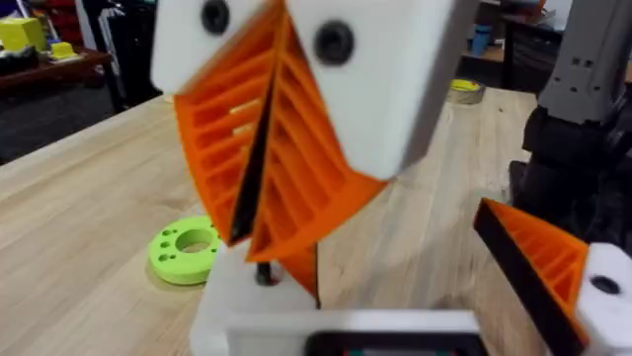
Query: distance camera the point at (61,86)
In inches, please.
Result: 131.1 inches
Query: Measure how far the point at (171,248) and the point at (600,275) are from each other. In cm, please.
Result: 34.3 centimetres
